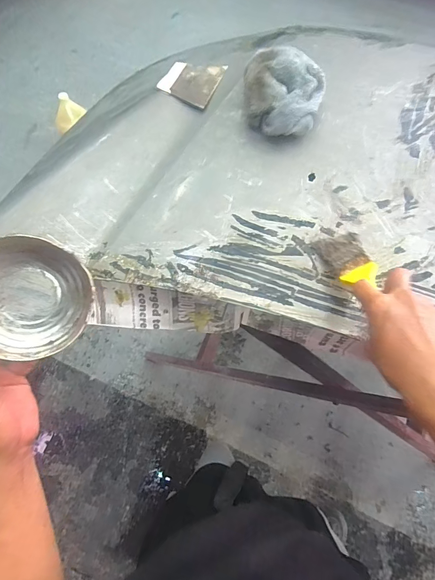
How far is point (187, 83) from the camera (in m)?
0.65
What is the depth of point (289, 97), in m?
0.53
